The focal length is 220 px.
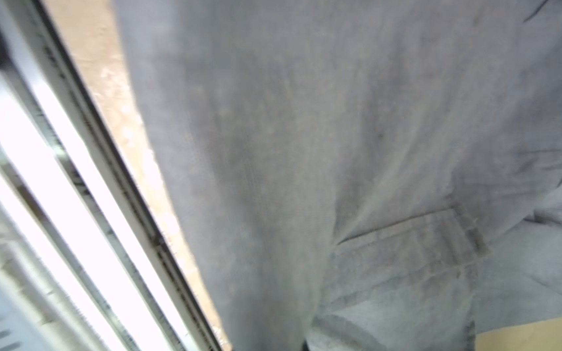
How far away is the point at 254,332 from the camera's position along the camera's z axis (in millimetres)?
69

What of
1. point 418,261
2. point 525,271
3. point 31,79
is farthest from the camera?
point 525,271

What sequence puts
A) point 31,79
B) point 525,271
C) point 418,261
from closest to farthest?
point 31,79 → point 418,261 → point 525,271

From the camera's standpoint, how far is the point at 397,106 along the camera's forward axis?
0.135m

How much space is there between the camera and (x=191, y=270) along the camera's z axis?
0.156m

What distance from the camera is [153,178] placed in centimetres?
13.5

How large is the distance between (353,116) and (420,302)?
12.9cm

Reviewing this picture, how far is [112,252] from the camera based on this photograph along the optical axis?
0.143 metres

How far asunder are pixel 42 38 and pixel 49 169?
6.6 cm

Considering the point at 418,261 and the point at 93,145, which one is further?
the point at 418,261

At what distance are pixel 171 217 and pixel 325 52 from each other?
132 millimetres

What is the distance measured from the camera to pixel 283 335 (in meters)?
0.068

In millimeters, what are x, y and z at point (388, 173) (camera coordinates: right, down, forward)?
(65, -1, 138)

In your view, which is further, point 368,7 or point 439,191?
point 439,191

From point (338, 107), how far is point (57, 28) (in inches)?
5.95

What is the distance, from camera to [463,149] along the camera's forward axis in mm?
161

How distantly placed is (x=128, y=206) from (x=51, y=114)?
6.2cm

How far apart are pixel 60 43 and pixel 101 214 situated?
9.2 centimetres

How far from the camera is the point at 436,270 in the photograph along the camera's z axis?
0.154 m

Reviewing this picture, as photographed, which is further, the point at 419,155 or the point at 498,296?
the point at 498,296

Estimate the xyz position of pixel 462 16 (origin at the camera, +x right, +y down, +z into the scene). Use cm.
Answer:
(10.6, -8.7, 13.8)

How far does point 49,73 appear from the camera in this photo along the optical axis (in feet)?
0.370

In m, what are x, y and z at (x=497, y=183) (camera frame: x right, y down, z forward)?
(0.156, 0.006, 0.169)
